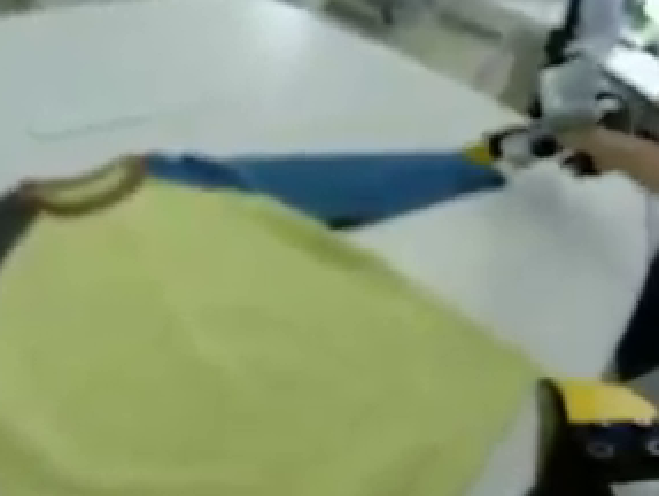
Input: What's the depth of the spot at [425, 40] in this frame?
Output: 3697 millimetres
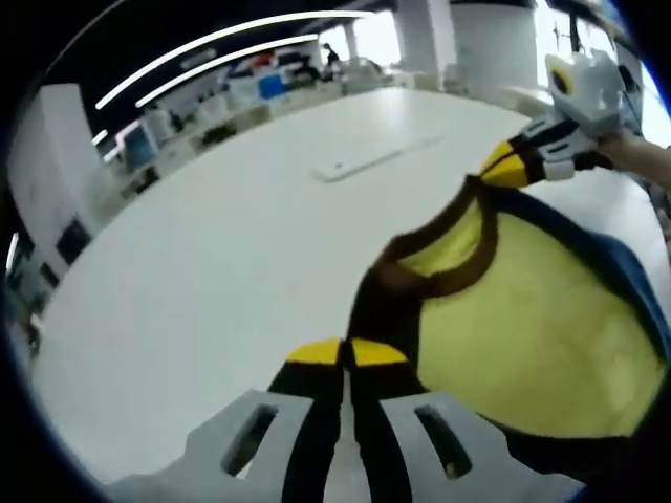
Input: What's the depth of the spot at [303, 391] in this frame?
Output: 65 millimetres
